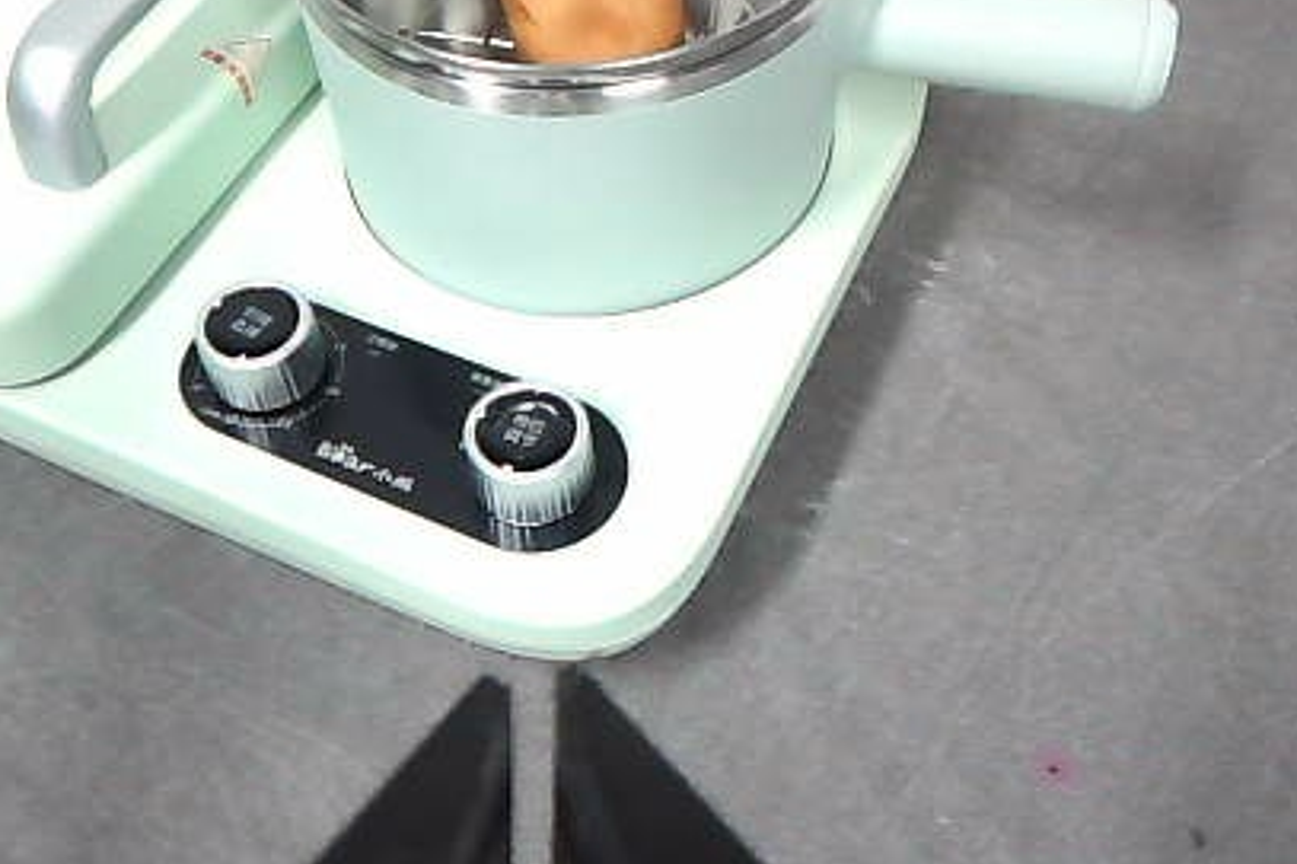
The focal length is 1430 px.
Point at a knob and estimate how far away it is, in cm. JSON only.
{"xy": [524, 438], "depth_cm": 36.5}
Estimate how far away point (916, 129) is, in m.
0.453
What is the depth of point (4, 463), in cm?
46.4
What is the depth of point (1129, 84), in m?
0.377
